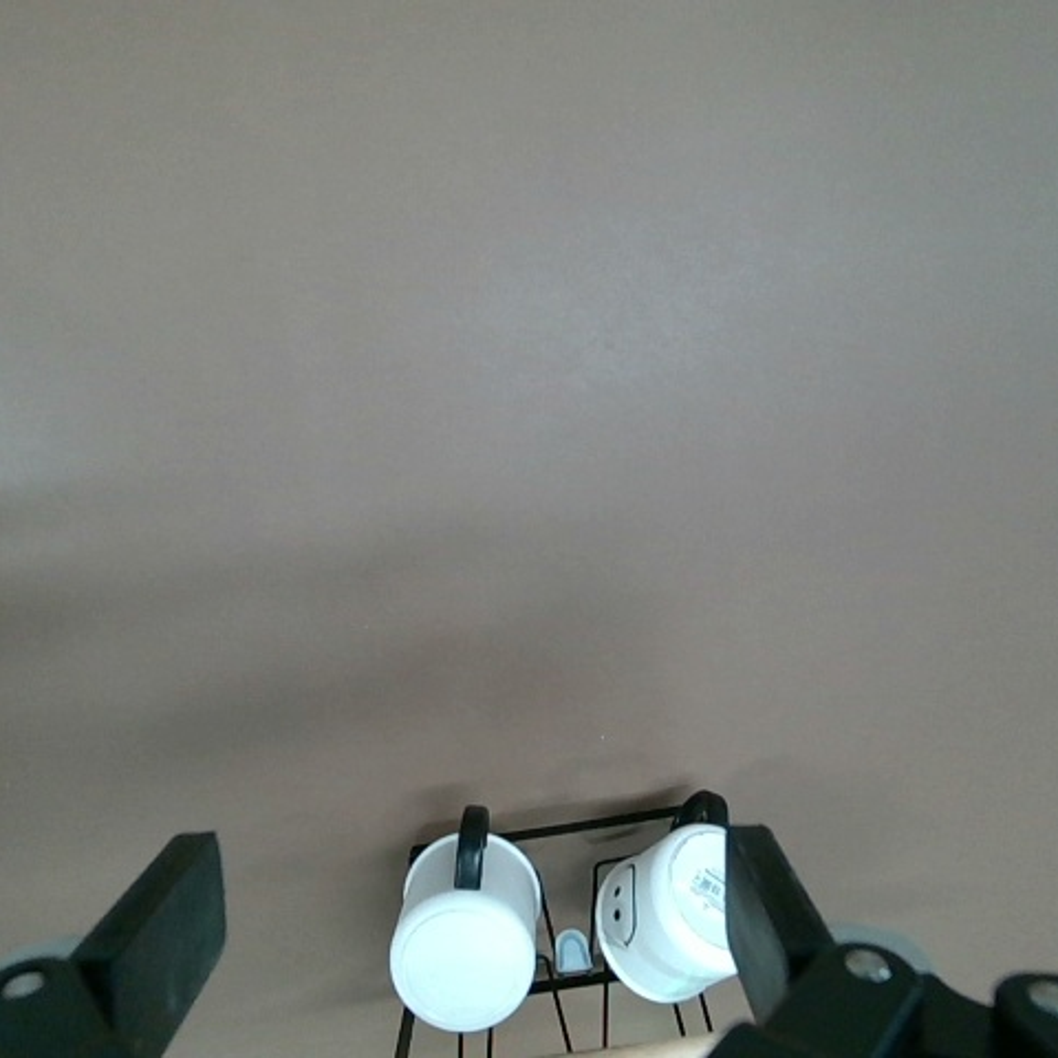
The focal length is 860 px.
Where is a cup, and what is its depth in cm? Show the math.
Pixel: (466, 935)
Edges: (403, 913), (534, 926)
Apparent size = √((534 − 403)² + (926 − 913)²) = 132 px
True size ≈ 8.0 cm
Distance = focal length × true size / apparent size = 860 × 8.0 / 132 = 52.1 cm
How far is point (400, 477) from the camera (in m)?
0.613
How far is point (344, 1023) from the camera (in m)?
0.676
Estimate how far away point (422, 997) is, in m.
0.500
